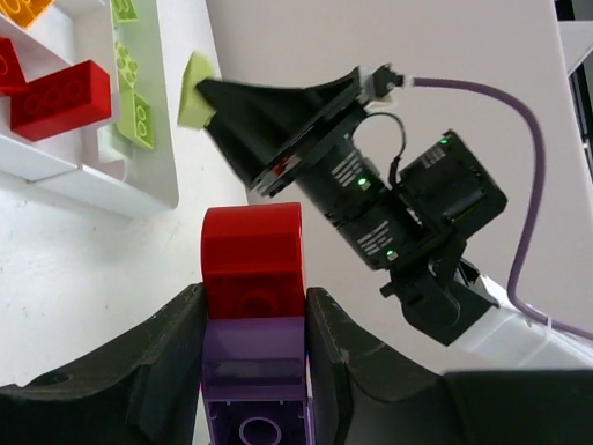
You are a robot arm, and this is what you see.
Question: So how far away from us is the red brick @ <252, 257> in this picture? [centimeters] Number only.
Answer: 13.6

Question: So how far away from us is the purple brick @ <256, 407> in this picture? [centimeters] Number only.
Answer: 13.4

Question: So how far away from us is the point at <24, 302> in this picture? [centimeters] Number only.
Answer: 27.1

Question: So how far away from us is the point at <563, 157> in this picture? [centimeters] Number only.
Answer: 72.3

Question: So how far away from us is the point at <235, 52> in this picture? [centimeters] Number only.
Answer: 82.8

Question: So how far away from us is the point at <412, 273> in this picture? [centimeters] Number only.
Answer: 36.8

